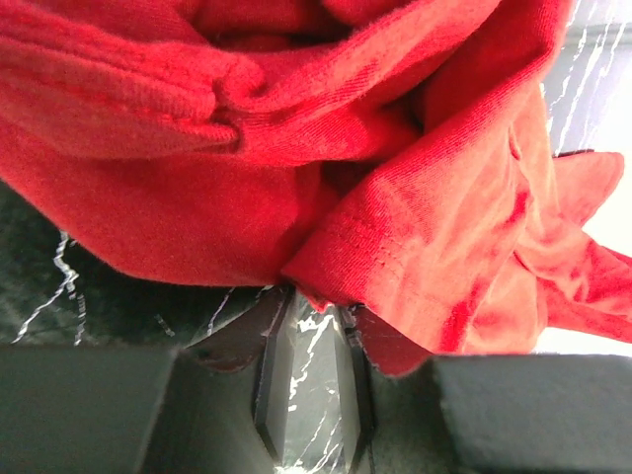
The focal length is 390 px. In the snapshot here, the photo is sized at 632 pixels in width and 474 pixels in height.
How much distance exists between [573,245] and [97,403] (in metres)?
0.356

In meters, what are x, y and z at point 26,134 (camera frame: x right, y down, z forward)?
(-0.061, -0.022, 0.080)

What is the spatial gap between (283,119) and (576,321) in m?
0.356

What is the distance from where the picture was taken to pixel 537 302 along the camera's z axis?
1.038 feet

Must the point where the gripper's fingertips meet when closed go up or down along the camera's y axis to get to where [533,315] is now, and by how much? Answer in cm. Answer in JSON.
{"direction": "down", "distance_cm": 4.1}

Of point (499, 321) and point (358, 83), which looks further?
point (499, 321)

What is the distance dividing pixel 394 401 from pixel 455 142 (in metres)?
0.099

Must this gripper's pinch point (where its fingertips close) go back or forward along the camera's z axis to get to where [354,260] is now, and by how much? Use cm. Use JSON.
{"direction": "back", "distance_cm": 2.9}

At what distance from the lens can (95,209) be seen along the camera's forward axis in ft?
0.306

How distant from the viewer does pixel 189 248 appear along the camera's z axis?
0.359 ft

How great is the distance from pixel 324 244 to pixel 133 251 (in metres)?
0.055

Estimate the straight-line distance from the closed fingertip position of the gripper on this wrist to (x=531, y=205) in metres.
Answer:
0.185

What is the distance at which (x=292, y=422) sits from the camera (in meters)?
0.184

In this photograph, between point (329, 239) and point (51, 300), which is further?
point (329, 239)

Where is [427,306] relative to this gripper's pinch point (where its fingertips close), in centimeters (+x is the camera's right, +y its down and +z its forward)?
(5.7, 1.4, 4.3)

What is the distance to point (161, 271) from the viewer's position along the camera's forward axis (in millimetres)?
107

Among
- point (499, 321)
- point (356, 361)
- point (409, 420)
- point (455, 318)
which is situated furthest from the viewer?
point (499, 321)

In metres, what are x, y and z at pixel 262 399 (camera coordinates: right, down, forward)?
(-0.011, 0.030, 0.073)

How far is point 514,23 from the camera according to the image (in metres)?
0.116

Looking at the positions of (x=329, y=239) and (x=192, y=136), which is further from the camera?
(x=329, y=239)

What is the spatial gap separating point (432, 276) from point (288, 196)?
0.091 meters

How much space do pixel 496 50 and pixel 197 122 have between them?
0.318 ft

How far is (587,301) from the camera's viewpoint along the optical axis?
326 mm

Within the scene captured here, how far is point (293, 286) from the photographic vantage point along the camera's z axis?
0.441ft

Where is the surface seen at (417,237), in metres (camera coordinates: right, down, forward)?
(0.035, -0.001, 0.135)

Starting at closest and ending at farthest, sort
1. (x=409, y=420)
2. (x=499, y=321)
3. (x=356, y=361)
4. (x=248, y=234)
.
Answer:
(x=409, y=420)
(x=356, y=361)
(x=248, y=234)
(x=499, y=321)

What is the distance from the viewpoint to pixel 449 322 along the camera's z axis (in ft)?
0.696
